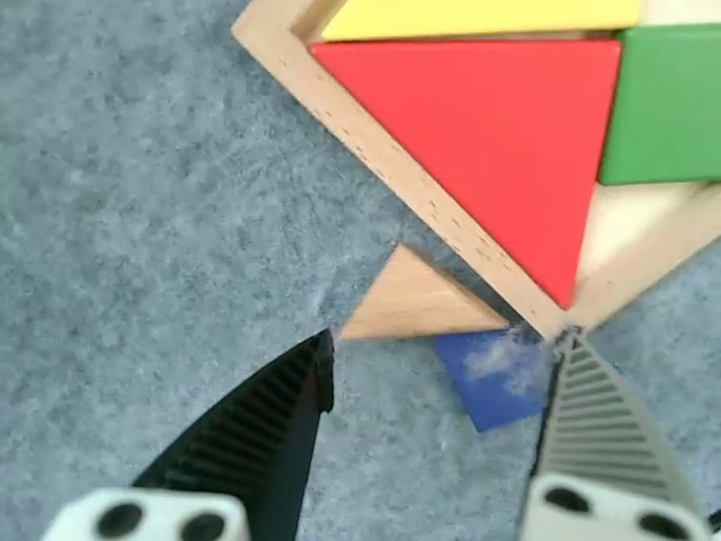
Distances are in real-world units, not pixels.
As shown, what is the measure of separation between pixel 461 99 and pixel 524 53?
1.6cm

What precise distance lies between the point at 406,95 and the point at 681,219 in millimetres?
81

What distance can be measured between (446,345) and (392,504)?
78 millimetres

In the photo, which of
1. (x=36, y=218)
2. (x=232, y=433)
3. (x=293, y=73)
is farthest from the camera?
(x=36, y=218)

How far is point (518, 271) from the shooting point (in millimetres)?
137

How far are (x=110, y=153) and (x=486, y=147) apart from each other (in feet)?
0.308

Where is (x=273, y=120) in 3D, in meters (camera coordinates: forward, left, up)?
(0.127, 0.022, 0.038)

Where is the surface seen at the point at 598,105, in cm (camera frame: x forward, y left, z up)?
(11.7, -5.5, 3.8)

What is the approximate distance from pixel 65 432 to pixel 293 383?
0.108 metres

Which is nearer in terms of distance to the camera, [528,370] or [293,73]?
[293,73]

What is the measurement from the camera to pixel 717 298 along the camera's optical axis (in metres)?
0.151

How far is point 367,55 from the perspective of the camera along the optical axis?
11.2cm

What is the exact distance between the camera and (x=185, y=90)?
124mm

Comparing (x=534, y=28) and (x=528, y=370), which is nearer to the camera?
(x=534, y=28)

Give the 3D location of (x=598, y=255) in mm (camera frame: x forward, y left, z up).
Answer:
(142, -66, 4)

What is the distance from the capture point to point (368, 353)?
0.159m

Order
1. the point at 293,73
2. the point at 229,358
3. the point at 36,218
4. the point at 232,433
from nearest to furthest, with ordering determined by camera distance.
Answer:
the point at 232,433 < the point at 293,73 < the point at 36,218 < the point at 229,358

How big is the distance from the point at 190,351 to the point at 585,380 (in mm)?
112

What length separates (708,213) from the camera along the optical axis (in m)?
0.132

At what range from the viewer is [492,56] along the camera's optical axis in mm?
112

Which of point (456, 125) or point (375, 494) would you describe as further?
point (375, 494)

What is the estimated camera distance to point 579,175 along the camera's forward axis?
12.4cm

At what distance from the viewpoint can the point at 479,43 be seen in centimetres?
11.2
